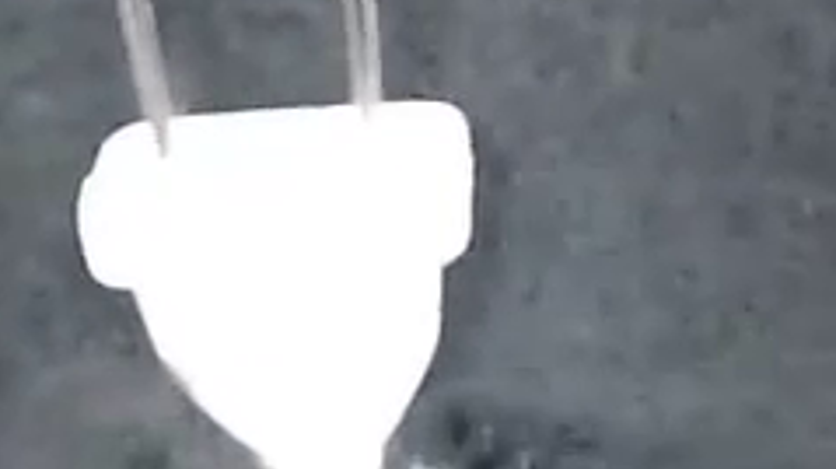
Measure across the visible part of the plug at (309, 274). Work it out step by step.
Real span ≈ 2.5 cm
Endpoints: (78, 233), (443, 298)
Span in pixels = √((443 − 78)² + (298 − 233)²) = 371 px
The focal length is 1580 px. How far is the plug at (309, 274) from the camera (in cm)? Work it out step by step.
Depth = focal length × real span ÷ span in pixels = 1580 × 2.5 ÷ 371 = 10.6 cm
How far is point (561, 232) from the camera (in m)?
0.108
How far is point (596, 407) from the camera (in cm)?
11.4
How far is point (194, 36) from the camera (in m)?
0.102
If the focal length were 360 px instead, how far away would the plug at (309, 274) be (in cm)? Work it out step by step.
Depth = focal length × real span ÷ span in pixels = 360 × 2.5 ÷ 371 = 2.4 cm
